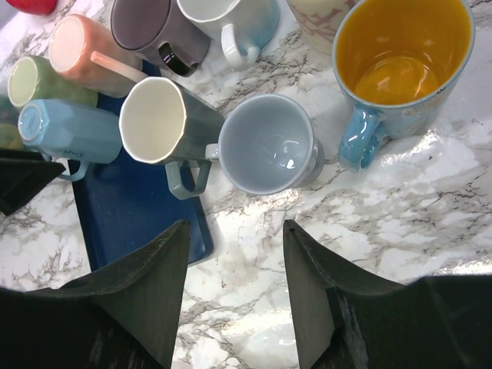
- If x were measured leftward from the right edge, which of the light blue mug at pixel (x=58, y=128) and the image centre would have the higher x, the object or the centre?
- the object
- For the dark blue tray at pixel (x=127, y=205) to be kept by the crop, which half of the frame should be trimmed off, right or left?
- right
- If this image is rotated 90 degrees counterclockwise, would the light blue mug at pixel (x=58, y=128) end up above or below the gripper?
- below
